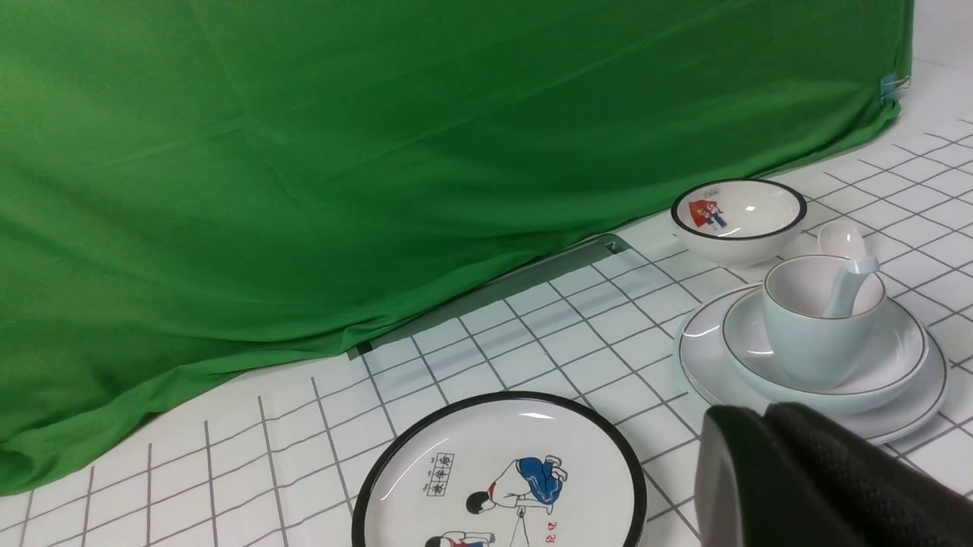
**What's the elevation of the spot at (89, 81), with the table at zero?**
0.271m.

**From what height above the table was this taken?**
0.379m.

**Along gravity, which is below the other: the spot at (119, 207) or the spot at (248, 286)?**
The spot at (248, 286).

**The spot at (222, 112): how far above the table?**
0.226m.

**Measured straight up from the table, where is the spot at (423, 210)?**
0.092m.

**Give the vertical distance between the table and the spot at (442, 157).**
0.133m.

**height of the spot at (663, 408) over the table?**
0.000m.

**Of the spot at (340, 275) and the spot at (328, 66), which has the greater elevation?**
The spot at (328, 66).

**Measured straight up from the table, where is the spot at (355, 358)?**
0.000m.

